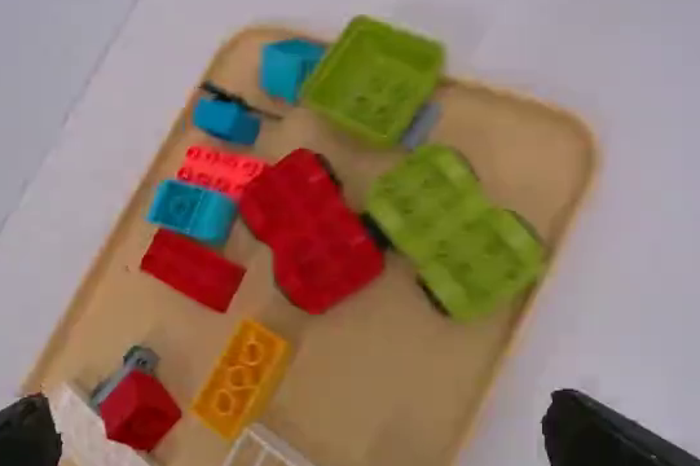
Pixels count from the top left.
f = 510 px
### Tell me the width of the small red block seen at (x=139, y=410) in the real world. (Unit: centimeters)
The breadth of the small red block seen at (x=139, y=410) is about 4 centimeters.

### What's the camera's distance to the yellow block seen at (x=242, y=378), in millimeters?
The distance between the lens and the yellow block seen at (x=242, y=378) is 296 millimeters.

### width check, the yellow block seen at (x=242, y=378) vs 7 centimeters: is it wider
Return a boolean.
false

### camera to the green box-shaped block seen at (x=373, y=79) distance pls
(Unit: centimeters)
In this image, the depth of the green box-shaped block seen at (x=373, y=79) is roughly 30 centimeters.

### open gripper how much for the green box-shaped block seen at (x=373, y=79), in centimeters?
The green box-shaped block seen at (x=373, y=79) has a width of 7 centimeters.

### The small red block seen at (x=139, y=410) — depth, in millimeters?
From the viewpoint of this photo, the small red block seen at (x=139, y=410) is 298 millimeters away.

